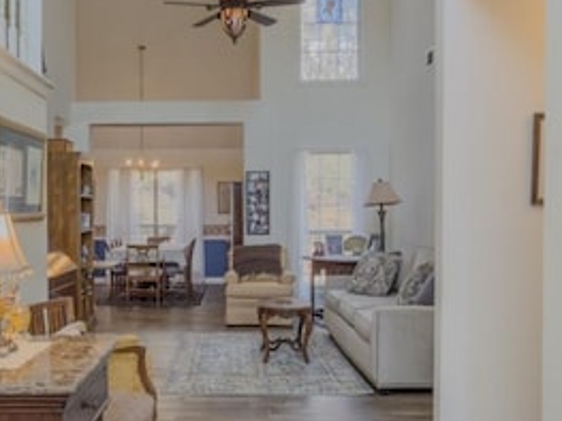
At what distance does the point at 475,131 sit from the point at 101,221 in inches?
418

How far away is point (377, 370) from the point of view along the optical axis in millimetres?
4725

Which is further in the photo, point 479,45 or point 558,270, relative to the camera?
point 479,45

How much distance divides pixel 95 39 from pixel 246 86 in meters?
2.34

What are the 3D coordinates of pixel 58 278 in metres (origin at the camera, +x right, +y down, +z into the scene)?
(-2.08, 0.64, 5.77)

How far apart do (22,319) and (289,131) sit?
6.30 meters

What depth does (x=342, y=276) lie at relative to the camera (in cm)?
755

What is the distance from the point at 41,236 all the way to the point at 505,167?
2298 millimetres

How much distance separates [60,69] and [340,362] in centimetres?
467

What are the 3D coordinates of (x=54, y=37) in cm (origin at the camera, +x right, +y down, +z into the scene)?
(-258, -195, 705)

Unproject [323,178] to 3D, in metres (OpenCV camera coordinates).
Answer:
(0.51, -0.41, 8.60)

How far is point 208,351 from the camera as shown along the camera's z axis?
19.4ft

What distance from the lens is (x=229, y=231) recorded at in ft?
41.8

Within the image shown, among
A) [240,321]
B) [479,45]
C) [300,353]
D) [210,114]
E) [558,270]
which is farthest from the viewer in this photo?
[210,114]

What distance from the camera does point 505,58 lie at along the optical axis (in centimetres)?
327

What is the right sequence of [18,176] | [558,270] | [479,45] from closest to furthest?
[558,270] < [18,176] < [479,45]

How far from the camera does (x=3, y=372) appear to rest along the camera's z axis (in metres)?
1.98

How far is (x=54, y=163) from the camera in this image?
6.23m

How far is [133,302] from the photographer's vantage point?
9.10 m

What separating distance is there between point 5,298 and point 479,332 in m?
2.21

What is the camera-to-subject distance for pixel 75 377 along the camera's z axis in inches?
77.0

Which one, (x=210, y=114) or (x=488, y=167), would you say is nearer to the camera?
(x=488, y=167)

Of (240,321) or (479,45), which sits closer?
(479,45)
